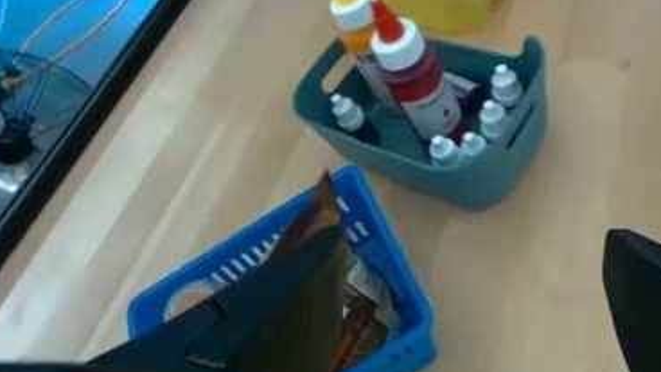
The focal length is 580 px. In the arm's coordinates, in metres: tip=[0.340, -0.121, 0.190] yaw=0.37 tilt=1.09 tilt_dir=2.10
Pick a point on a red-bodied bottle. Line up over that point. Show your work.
Red-bodied bottle: pixel (414, 79)
Going straight down, the gripper lands: below the picture
Error right in the picture: about -0.052 m
Error up in the picture: about 0.193 m
Picture right, in the arm's axes = (cos(yaw), sin(yaw)) = (cos(0.37), sin(0.37)) = (0.932, 0.362)
Picture up, in the arm's axes = (-sin(yaw), cos(yaw)) = (-0.362, 0.932)
Move = error right * picture right + error up * picture up = -0.052 * (0.932, 0.362) + 0.193 * (-0.362, 0.932) = (-0.118, 0.161) m
Target = tip + move = (0.340, -0.121) + (-0.118, 0.161) = (0.222, 0.040) m
Distance to move = sqrt((-0.118)^2 + 0.161^2) = 0.200 m
Lined up before the move (within 0.02 m)? 0.200 >= 0.02, so no
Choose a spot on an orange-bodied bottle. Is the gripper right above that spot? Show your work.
Orange-bodied bottle: pixel (356, 17)
Going straight down, the gripper lands: below the picture
Error right in the picture: about -0.082 m
Error up in the picture: about 0.239 m
Picture right, in the arm's axes = (cos(yaw), sin(yaw)) = (cos(0.37), sin(0.37)) = (0.932, 0.362)
Picture up, in the arm's axes = (-sin(yaw), cos(yaw)) = (-0.362, 0.932)
Move = error right * picture right + error up * picture up = -0.082 * (0.932, 0.362) + 0.239 * (-0.362, 0.932) = (-0.163, 0.193) m
Target = tip + move = (0.340, -0.121) + (-0.163, 0.193) = (0.177, 0.072) m
Distance to move = sqrt((-0.163)^2 + 0.193^2) = 0.253 m
Lined up (within 0.02 m)? 0.253 >= 0.02, so no
